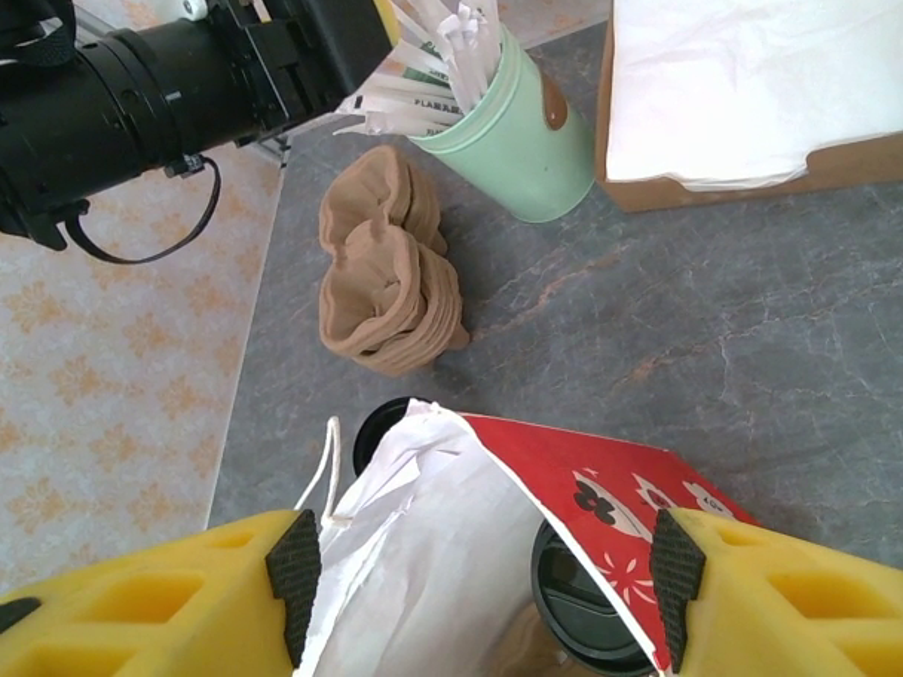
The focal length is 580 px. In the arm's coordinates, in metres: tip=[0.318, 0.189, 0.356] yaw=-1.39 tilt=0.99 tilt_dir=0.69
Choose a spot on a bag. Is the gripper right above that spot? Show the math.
Bag: pixel (609, 487)
Going straight down, the gripper lands at: (815, 535)
Gap right in the picture ≈ -0.048 m
Gap up in the picture ≈ 0.019 m
Picture right, in the arm's axes = (cos(yaw), sin(yaw)) = (cos(-1.39), sin(-1.39)) = (0.180, -0.984)
Picture up, in the arm's axes = (-sin(yaw), cos(yaw)) = (0.984, 0.180)
Move = gap right × picture right + gap up × picture up = -0.048 × (0.180, -0.984) + 0.019 × (0.984, 0.180) = (0.010, 0.051) m
Goal = tip + move = (0.318, 0.189) + (0.010, 0.051) = (0.328, 0.240) m
Length of the move = √(0.010² + 0.051²) = 0.052 m
Lined up (within 0.02 m)? 0.052 ≥ 0.02, so no
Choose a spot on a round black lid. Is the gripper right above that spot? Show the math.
Round black lid: pixel (582, 612)
Going straight down, the gripper lands at: (815, 535)
Gap right in the picture ≈ -0.091 m
Gap up in the picture ≈ -0.035 m
Picture right, in the arm's axes = (cos(yaw), sin(yaw)) = (cos(-1.39), sin(-1.39)) = (0.180, -0.984)
Picture up, in the arm's axes = (-sin(yaw), cos(yaw)) = (0.984, 0.180)
Move = gap right × picture right + gap up × picture up = -0.091 × (0.180, -0.984) + (-0.035) × (0.984, 0.180) = (-0.051, 0.083) m
Goal = tip + move = (0.318, 0.189) + (-0.051, 0.083) = (0.267, 0.272) m
Length of the move = √((-0.051)² + 0.083²) = 0.097 m
Lined up (within 0.02 m)? 0.097 ≥ 0.02, so no
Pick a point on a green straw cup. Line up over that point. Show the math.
Green straw cup: pixel (513, 135)
Going straight down, the gripper lands at: (815, 535)
Gap right in the picture ≈ -0.133 m
Gap up in the picture ≈ 0.279 m
Picture right, in the arm's axes = (cos(yaw), sin(yaw)) = (cos(-1.39), sin(-1.39)) = (0.180, -0.984)
Picture up, in the arm's axes = (-sin(yaw), cos(yaw)) = (0.984, 0.180)
Move = gap right × picture right + gap up × picture up = -0.133 × (0.180, -0.984) + 0.279 × (0.984, 0.180) = (0.251, 0.181) m
Goal = tip + move = (0.318, 0.189) + (0.251, 0.181) = (0.569, 0.370) m
Length of the move = √(0.251² + 0.181²) = 0.309 m
Lined up before the move (within 0.02 m)? 0.309 ≥ 0.02, so no
